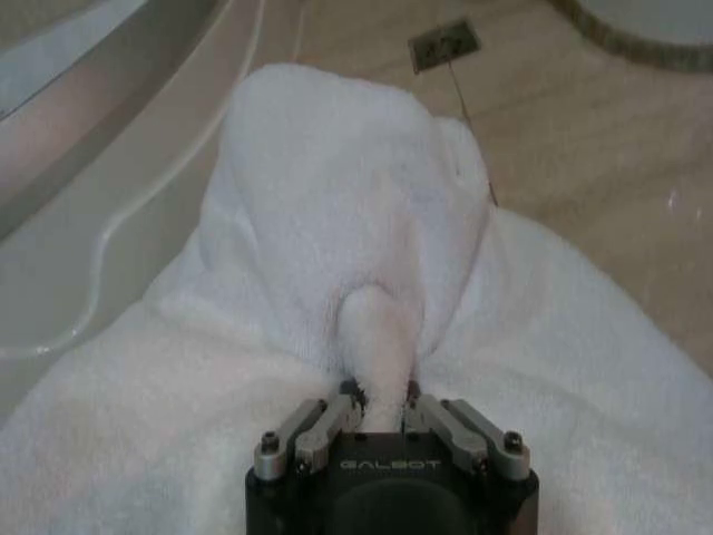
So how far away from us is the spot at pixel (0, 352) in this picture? 305 millimetres
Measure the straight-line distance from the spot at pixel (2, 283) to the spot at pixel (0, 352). 47 millimetres
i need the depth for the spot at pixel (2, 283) 295 millimetres
